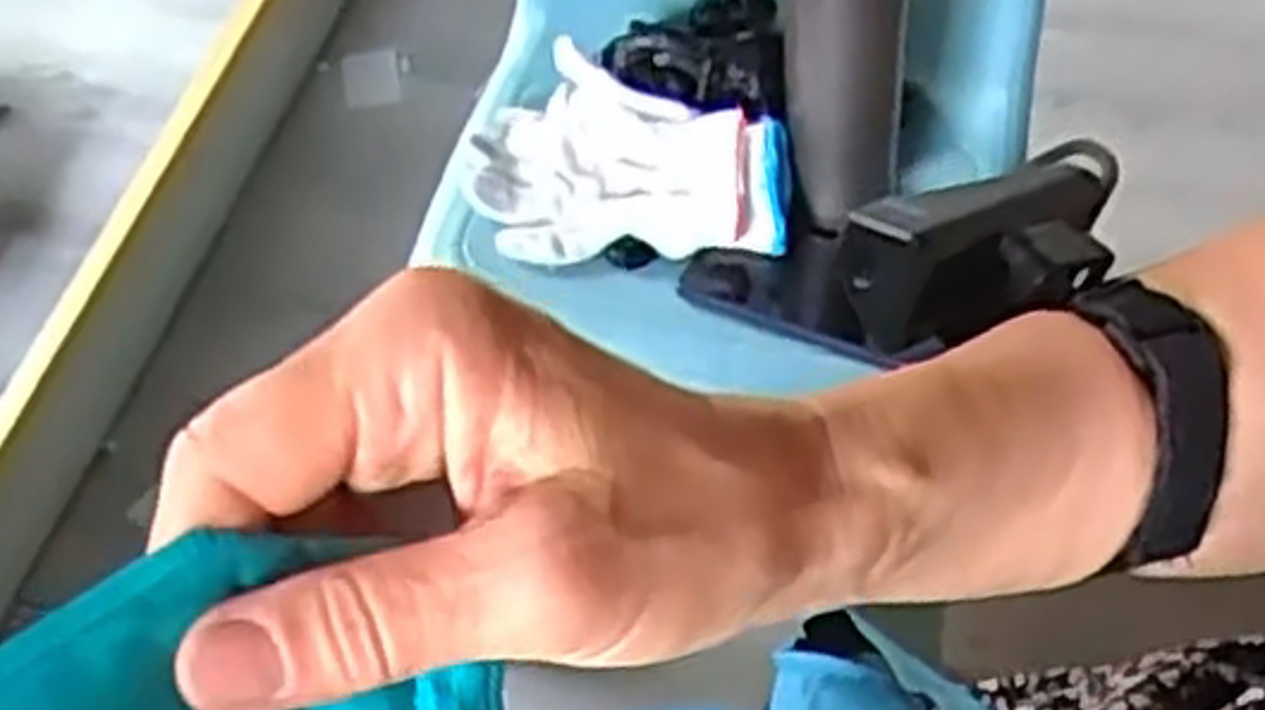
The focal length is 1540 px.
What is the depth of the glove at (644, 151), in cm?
87.0
